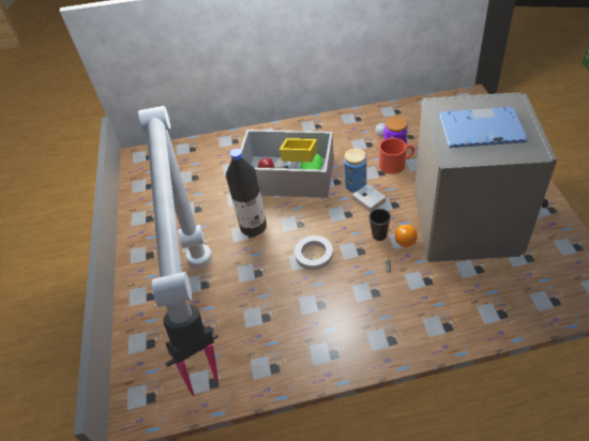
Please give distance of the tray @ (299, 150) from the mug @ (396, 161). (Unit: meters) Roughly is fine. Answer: 0.3 metres.
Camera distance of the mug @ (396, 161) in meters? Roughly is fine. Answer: 1.8 metres.
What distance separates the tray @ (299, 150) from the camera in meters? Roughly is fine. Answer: 1.8 metres.
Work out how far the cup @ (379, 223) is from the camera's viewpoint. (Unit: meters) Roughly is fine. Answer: 1.7 metres.
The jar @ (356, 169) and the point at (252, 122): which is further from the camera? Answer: The point at (252, 122).
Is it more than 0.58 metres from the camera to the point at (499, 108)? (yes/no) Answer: Yes.
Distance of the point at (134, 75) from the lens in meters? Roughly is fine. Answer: 2.0 metres.
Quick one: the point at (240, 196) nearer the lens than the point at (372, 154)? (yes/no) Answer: Yes.
